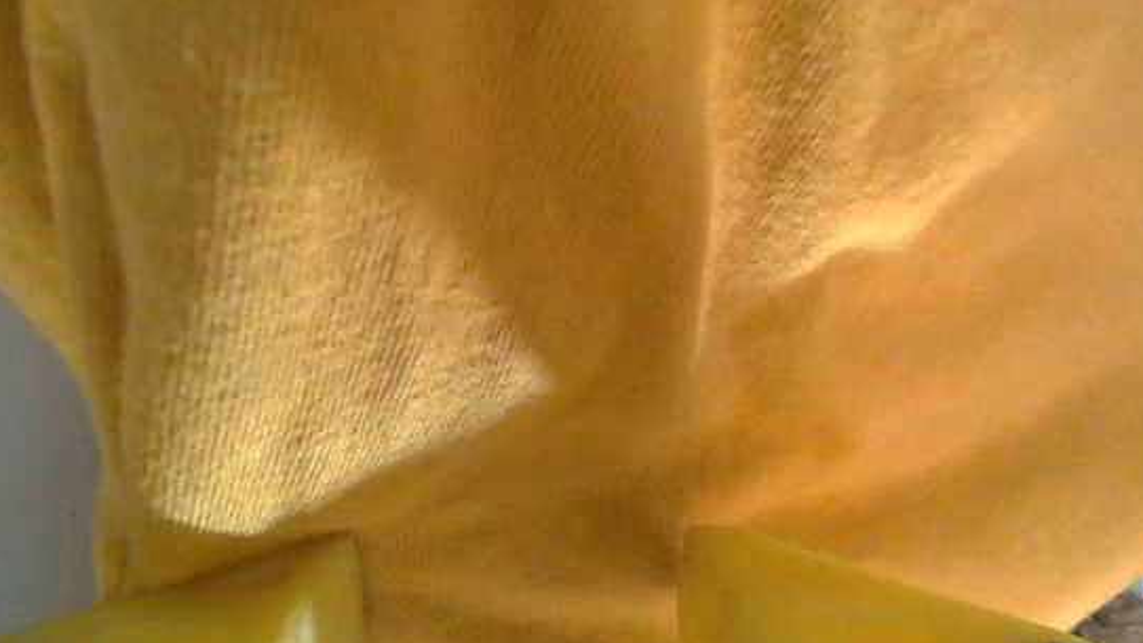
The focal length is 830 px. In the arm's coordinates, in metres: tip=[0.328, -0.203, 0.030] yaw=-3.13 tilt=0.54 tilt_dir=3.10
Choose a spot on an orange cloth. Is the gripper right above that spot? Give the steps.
Orange cloth: pixel (513, 169)
Going straight down, the gripper lands at: (512, 570)
Error right in the image ~ 0.001 m
Error up in the image ~ 0.048 m
Image right, in the arm's axes = (cos(yaw), sin(yaw)) = (cos(-3.13), sin(-3.13)) = (-1.000, -0.012)
Image up, in the arm's axes = (-sin(yaw), cos(yaw)) = (0.012, -1.000)
Move = error right * image right + error up * image up = 0.001 * (-1.000, -0.012) + 0.048 * (0.012, -1.000) = (0.000, -0.048) m
Target = tip + move = (0.328, -0.203) + (0.000, -0.048) = (0.328, -0.251) m
Distance to move = sqrt(0.000**2 + (-0.048)**2) = 0.048 m
Lined up (within 0.02 m)? 0.048 >= 0.02, so no
